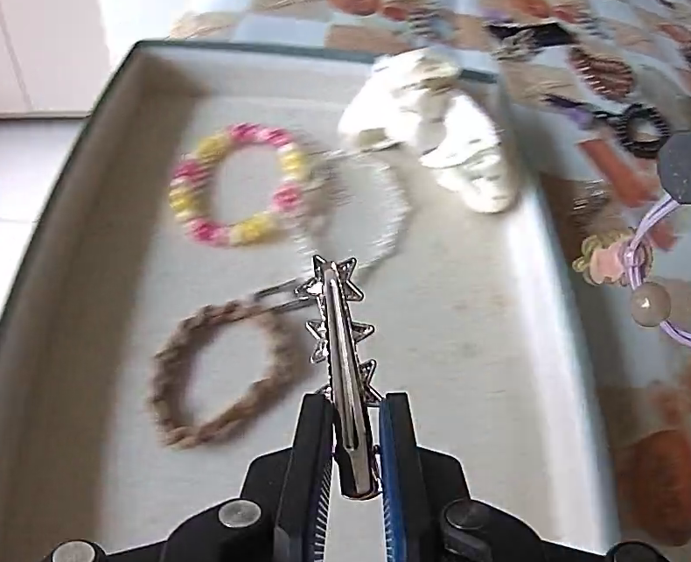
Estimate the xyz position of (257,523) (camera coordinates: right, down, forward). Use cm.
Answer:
(-1.4, 3.8, 7.7)

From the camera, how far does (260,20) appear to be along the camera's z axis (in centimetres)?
35.5

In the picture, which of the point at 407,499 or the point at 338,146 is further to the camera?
the point at 338,146

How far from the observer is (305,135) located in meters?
0.276

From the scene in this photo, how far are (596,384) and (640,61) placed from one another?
1.107ft

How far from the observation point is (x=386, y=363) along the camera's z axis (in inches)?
8.11

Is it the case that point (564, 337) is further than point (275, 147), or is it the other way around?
point (275, 147)

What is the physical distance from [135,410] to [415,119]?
168 millimetres

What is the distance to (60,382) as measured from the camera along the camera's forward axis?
18.5cm

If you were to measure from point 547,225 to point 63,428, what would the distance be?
0.701 feet

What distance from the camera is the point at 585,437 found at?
0.173 meters

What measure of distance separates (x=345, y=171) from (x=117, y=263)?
118 mm

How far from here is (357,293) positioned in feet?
0.476

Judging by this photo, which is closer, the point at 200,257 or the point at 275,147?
the point at 200,257

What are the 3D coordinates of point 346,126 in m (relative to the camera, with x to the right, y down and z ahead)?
(0.001, -0.080, 0.273)

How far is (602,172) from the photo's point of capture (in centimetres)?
30.0

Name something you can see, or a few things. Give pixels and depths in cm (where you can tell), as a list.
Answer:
- silver star hair clip [338,338]: 13.3 cm
- cream bow [461,141]: 22.9 cm
- grey tray [484,338]: 21.9 cm
- brown braided bracelet [221,373]
- clear bead chain [395,221]

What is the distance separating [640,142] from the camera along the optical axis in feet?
1.023
